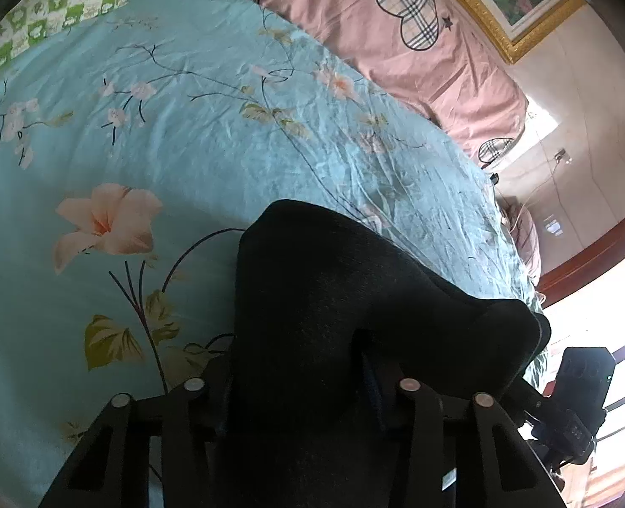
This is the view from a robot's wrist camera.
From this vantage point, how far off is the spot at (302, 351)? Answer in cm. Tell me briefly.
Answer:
The spot at (302, 351) sits 9.4 cm from the camera.
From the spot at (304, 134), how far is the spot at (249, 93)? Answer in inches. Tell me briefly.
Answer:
The distance from the spot at (304, 134) to the spot at (249, 93) is 3.0 in.
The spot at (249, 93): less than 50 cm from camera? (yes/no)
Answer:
Yes
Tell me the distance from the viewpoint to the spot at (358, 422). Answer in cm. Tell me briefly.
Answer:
Relative to the camera, the spot at (358, 422) sits at a depth of 8.5 cm.
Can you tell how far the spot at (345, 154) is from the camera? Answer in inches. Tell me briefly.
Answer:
The estimated depth of the spot at (345, 154) from the camera is 11.3 in.
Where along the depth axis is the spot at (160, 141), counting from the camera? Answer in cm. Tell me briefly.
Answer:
The depth of the spot at (160, 141) is 15.4 cm.
